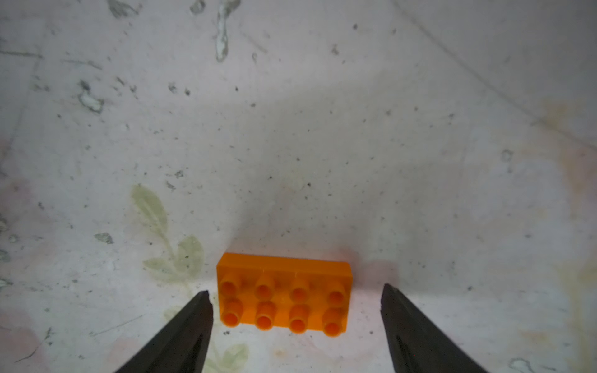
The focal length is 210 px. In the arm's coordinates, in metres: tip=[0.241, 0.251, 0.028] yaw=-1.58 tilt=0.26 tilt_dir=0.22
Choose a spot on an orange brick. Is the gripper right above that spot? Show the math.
Orange brick: pixel (284, 292)
Spot straight below the gripper: (297, 301)
Offset right in the image: about -0.006 m
Offset up in the image: about 0.003 m
Image right, in the arm's axes = (cos(yaw), sin(yaw)) = (cos(-1.58), sin(-1.58)) = (-0.009, -1.000)
Image up, in the arm's axes = (-sin(yaw), cos(yaw)) = (1.000, -0.009)
Move = offset right * image right + offset up * image up = -0.006 * (-0.009, -1.000) + 0.003 * (1.000, -0.009) = (0.003, 0.006) m
Target = tip + move = (0.241, 0.251) + (0.003, 0.006) = (0.244, 0.257) m
Length of the move = sqrt(0.003^2 + 0.006^2) = 0.007 m
Lined up (within 0.02 m)? 0.007 < 0.02, so yes
